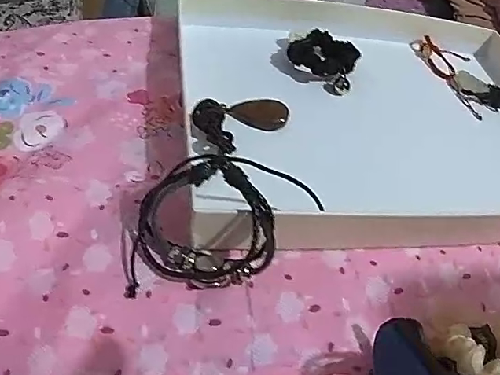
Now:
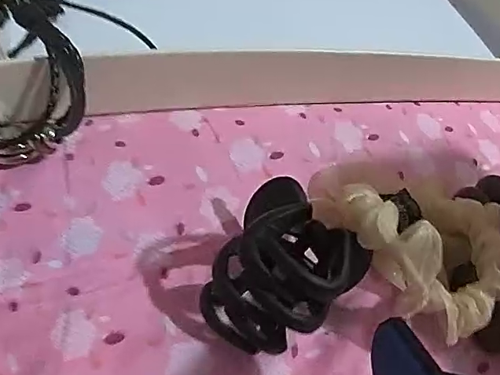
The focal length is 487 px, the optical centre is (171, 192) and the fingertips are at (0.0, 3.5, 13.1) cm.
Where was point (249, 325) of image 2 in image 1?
out of view
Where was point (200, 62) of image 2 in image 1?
[354, 220]
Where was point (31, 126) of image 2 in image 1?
[232, 265]
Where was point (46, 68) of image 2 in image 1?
[247, 221]
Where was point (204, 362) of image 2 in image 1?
out of view
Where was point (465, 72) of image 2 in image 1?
out of view
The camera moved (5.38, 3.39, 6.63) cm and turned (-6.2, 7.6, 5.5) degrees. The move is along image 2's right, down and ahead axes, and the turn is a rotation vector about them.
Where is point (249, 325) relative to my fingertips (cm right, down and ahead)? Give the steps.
Same point in image 1: out of view, so can't triangulate
Estimated depth ≈ 14.8 cm
Right of the camera ≈ 2.5 cm
Down from the camera ≈ 4.2 cm
From the fingertips = (right, down, depth) - fingertips = (2.5, 4.2, 14.8) - (0.0, 3.5, 13.1) = (2.5, 0.7, 1.7) cm
Would closing now pinch that exact spot? maybe
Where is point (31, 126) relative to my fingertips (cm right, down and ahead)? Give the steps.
Same point in image 1: (232, 265)
Lens distortion: small
Without the rotation = (232, 265) rotated by (6.2, -7.6, -5.5) degrees = (171, 208)
Shift in x = 171 - 31 = 140 px
Pixels from centre = 171 - 171 = 0 px
Depth = (focal length * move right - pixels from centre * move ahead) / shift = (487 * 5.38 - 0 * 6.63) / 140 = (2620.06 - 0) / 140 = 2620.06 / 140 = 18.7 cm
Right of the camera ≈ -5.6 cm
Down from the camera ≈ -2.6 cm
From the fingertips = (right, down, depth) - fingertips = (-5.6, -2.6, 18.7) - (0.0, 3.5, 13.1) = (-5.6, -6.1, 5.6) cm
Would closing now pinch that exact spot? no
